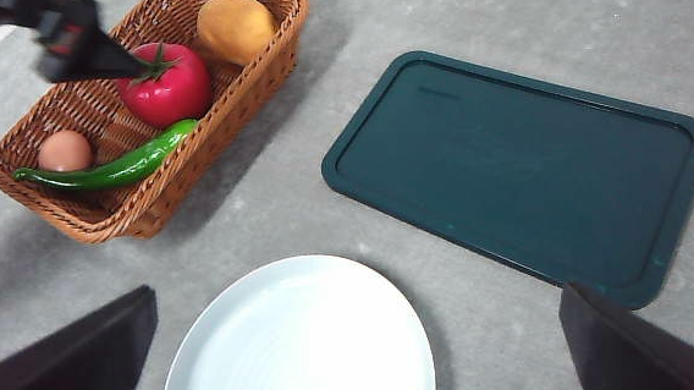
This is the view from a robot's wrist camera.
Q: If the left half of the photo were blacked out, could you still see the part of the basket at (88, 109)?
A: No
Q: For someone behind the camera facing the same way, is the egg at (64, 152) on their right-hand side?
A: No
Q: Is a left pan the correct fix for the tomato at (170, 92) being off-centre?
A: Yes
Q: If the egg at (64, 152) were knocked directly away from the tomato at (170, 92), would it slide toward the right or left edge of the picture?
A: Left
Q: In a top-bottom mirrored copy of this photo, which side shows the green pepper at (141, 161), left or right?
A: Left
